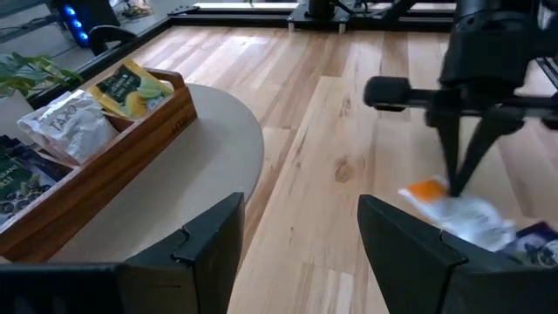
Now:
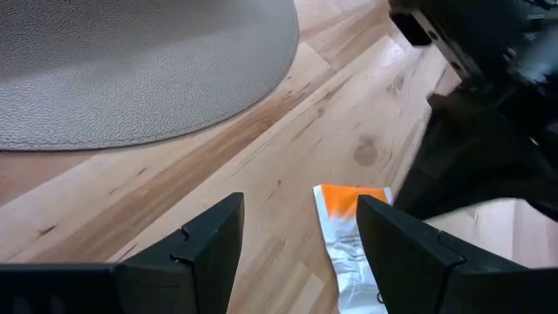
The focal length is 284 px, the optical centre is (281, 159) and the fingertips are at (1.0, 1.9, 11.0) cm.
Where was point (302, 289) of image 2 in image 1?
[339, 286]
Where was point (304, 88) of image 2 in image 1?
[280, 158]
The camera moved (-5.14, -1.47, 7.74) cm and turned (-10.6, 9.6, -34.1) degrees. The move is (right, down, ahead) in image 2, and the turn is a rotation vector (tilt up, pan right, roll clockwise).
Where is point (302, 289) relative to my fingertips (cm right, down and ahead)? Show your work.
Same point in image 1: (339, 286)
Lens distortion: small
With the camera's turn undone = (339, 286) rotated by (10.6, -9.6, 34.1) degrees = (230, 226)
Disparity in x = 230 − 302 = -72 px
Pixels from centre = 230 − 281 = -51 px
Depth = (focal length × move right − pixels from centre × move ahead) / disparity = (284 × (-5.14) − (-51) × 7.74) / (-72) = (-1459.76 − (-394.74)) / (-72) = -1065.02 / (-72) = 14.8 cm
Right of the camera = (x − centre x) × depth / focal length = (302 − 281) × 14.8 / 284 = 1.1 cm
Down from the camera = (y − centre y) × depth / focal length = (289 − 159) × 14.8 / 284 = 6.8 cm
From the fingertips = (right, down, depth) − fingertips = (1.1, 6.8, 14.8) − (1.0, 1.9, 11.0) = (0.1, 4.9, 3.8) cm
Would closing now pinch that exact spot? no
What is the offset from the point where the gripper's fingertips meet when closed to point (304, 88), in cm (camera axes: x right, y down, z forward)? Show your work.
Same point in image 1: (280, 158)
Lens distortion: small
With the camera's turn undone = (280, 158) rotated by (10.6, -9.6, 34.1) degrees = (251, 93)
Disparity in x = 251 − 304 = -53 px
Pixels from centre = 251 − 281 = -30 px
Depth = (focal length × move right − pixels from centre × move ahead) / disparity = (284 × (-5.14) − (-30) × 7.74) / (-53) = (-1459.76 − (-232.2)) / (-53) = -1227.56 / (-53) = 23.2 cm
Right of the camera = (x − centre x) × depth / focal length = (304 − 281) × 23.2 / 284 = 1.9 cm
Down from the camera = (y − centre y) × depth / focal length = (88 − 159) × 23.2 / 284 = -5.8 cm
From the fingertips = (right, down, depth) − fingertips = (1.9, -5.8, 23.2) − (1.0, 1.9, 11.0) = (0.9, -7.7, 12.2) cm
Would closing now pinch that exact spot? no
